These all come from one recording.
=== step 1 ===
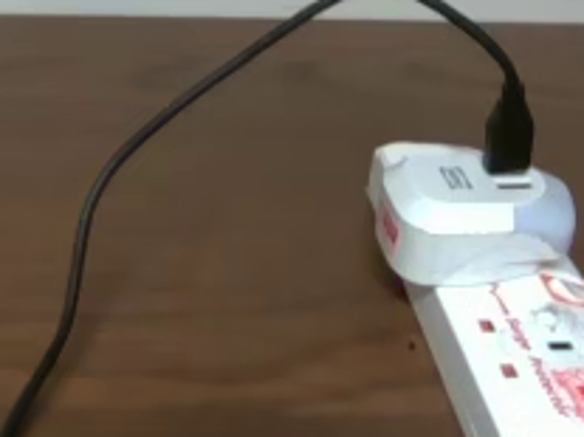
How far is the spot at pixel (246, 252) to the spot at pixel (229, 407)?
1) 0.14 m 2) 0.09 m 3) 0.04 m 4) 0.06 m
2)
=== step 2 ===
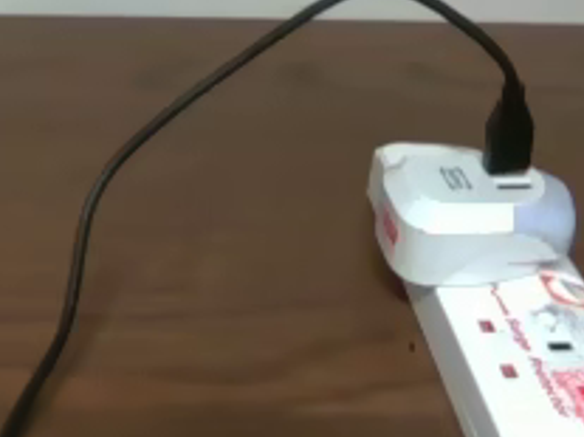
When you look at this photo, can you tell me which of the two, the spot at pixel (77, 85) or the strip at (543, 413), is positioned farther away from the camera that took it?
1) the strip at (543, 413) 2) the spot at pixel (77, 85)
2)
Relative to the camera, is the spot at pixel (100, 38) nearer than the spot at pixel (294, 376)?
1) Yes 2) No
2)
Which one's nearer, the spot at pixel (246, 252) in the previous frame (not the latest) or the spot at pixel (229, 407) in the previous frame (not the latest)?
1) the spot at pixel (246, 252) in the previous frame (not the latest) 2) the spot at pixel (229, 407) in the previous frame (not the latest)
2)
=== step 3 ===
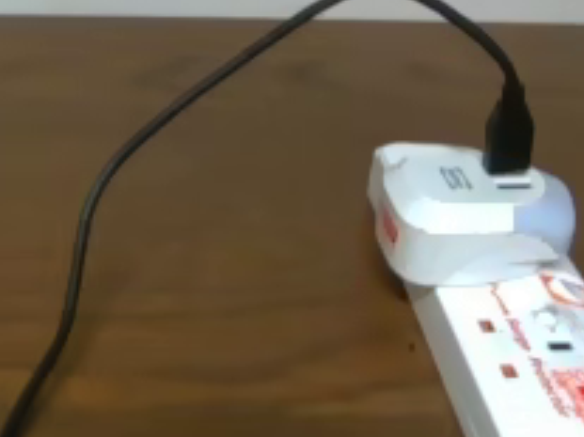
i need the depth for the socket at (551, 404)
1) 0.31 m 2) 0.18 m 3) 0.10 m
1)
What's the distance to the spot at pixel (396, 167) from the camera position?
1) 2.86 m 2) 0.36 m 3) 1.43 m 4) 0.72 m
2)
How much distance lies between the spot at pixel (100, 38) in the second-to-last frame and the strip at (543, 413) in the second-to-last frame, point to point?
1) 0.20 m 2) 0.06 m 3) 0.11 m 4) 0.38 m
4)
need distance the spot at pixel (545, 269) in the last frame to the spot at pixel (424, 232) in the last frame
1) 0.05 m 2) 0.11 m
1)
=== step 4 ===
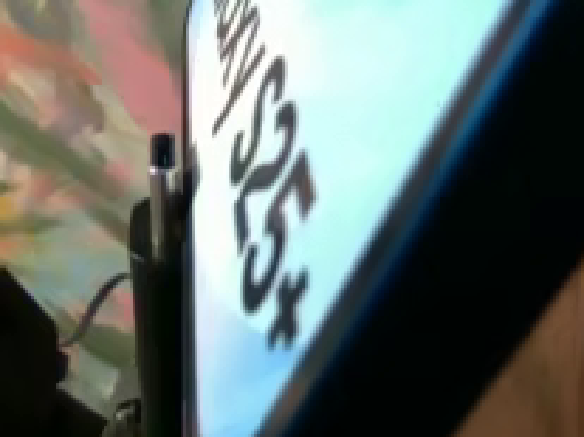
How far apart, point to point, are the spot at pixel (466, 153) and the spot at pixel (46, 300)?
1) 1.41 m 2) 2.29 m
1)
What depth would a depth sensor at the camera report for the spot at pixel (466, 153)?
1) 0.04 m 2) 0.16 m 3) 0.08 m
1)
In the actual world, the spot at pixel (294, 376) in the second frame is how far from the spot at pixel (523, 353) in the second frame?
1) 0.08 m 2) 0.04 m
1)
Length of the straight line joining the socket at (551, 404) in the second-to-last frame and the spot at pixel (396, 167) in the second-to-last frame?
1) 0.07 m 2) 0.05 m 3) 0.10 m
3)
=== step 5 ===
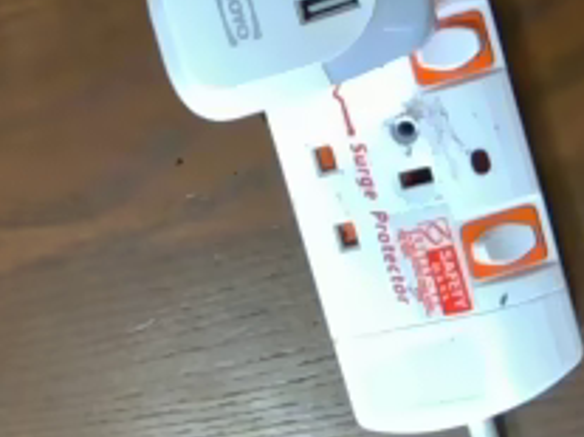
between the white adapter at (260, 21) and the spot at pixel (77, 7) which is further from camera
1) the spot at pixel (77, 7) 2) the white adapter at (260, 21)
1)
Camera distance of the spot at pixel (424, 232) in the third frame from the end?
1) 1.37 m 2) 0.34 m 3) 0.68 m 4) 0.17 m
2)
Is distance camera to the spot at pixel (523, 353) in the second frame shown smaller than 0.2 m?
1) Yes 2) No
2)
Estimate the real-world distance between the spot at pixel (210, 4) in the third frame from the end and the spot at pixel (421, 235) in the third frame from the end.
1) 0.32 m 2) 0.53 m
1)
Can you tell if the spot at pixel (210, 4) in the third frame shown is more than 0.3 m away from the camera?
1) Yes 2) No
1)
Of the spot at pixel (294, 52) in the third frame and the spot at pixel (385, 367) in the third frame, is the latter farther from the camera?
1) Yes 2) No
2)
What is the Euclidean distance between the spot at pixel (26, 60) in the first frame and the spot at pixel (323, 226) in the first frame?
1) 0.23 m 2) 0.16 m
1)
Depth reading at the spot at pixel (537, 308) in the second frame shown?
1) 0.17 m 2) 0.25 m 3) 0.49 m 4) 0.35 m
4)
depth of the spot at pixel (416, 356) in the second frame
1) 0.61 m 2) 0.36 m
2)
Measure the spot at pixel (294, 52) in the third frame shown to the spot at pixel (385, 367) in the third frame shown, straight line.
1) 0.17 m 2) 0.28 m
2)
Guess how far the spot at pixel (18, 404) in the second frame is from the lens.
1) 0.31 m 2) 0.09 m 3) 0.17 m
1)
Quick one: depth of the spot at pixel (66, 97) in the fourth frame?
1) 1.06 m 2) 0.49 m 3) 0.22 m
1)
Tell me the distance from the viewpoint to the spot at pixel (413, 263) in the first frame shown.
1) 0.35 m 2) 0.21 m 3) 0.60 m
1)
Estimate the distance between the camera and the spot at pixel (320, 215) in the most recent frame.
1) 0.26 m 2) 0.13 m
1)
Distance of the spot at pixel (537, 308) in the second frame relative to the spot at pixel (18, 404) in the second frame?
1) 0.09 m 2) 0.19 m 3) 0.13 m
2)
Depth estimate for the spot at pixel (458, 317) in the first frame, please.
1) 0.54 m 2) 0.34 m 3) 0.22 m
2)
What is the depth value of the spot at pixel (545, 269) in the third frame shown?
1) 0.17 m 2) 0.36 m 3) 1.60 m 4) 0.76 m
2)
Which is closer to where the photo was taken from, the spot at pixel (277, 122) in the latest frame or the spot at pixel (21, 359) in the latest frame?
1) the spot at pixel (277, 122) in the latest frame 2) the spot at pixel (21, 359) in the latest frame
1)
